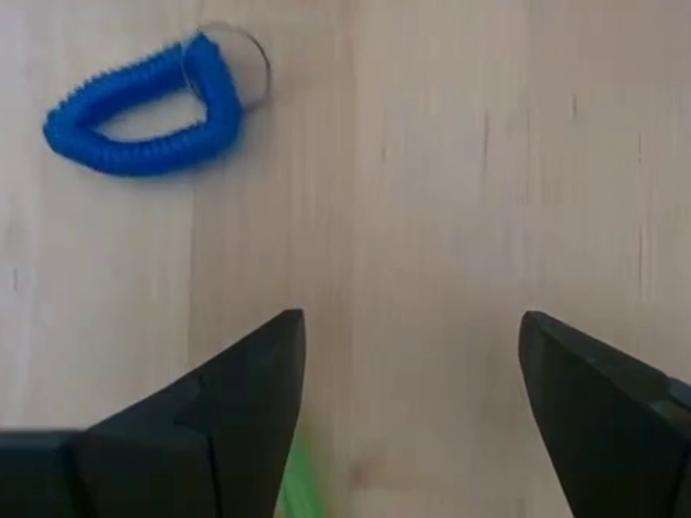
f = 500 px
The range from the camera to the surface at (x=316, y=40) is 0.142 m.
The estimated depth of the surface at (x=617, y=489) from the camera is 0.071 m.
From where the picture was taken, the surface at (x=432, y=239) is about 0.135 m away.
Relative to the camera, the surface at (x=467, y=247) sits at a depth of 0.134 m.
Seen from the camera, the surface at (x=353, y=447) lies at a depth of 0.135 m.
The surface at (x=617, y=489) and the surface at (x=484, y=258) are 0.071 m apart.
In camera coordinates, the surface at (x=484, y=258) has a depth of 0.133 m.
